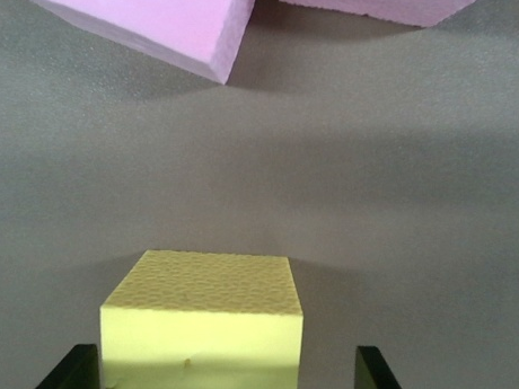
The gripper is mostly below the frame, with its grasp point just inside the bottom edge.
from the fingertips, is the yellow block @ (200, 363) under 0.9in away Nope
